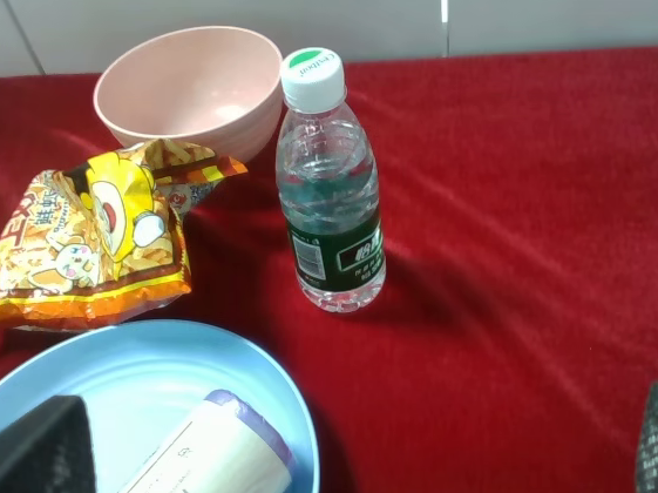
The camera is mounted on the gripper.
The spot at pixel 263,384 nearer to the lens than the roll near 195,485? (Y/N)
N

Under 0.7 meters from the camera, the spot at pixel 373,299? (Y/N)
Y

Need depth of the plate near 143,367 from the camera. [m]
0.431 meters or so.

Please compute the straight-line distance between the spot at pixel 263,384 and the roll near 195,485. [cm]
Best guess: 8.9 centimeters.

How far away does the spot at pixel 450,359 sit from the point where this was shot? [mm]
Roughly 414 millimeters.

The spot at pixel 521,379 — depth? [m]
Depth: 0.398 meters.

